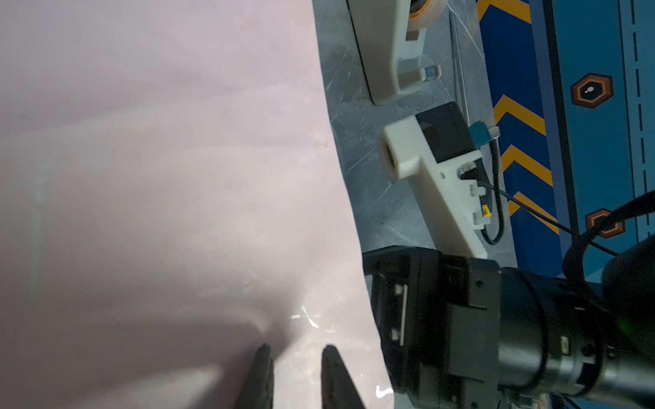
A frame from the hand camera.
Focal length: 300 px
Pixel 451,106 sits 17 cm from the camera.
Pixel 124,294 appears at a camera distance of 6 cm.
The vector from pixel 477,334 to pixel 571,394 has a length of 7 cm.
From where the picture was taken, pixel 477,334 is about 13 cm away.
